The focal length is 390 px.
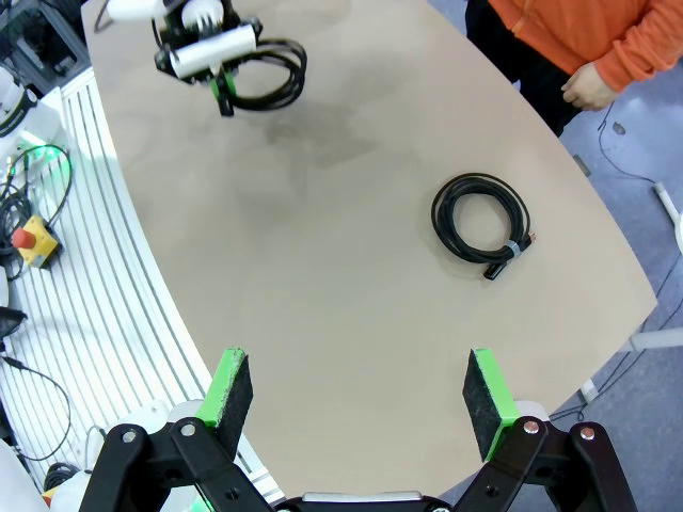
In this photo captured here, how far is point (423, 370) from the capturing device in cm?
44.6

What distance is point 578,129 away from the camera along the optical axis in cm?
153.1

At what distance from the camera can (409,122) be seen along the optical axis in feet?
1.711

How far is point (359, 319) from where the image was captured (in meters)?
0.461

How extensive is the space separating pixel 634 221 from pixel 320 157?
5.405ft

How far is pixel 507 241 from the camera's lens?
1.577 feet

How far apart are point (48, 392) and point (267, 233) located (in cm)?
57.8

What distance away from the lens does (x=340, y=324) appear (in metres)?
0.460

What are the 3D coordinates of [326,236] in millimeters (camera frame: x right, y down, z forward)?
(-22, -36, 485)

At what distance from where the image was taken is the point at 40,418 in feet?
1.857

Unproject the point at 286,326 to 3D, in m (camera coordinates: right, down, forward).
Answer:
(-0.069, 0.075, 0.460)

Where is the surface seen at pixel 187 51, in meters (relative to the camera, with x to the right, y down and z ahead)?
(-0.136, -0.185, 0.281)

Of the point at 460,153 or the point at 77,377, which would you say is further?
the point at 77,377

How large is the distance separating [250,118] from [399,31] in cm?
29.5

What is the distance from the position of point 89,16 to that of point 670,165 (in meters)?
2.506

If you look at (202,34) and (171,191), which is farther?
(171,191)

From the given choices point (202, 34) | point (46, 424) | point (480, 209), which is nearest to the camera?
point (202, 34)

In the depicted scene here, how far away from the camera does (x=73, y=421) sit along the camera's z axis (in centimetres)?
56.6

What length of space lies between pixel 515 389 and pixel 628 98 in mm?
2090

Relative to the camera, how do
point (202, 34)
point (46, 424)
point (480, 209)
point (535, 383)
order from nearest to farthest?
1. point (202, 34)
2. point (535, 383)
3. point (480, 209)
4. point (46, 424)

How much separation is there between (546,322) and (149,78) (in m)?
0.726

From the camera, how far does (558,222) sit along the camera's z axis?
487mm

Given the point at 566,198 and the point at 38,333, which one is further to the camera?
the point at 38,333
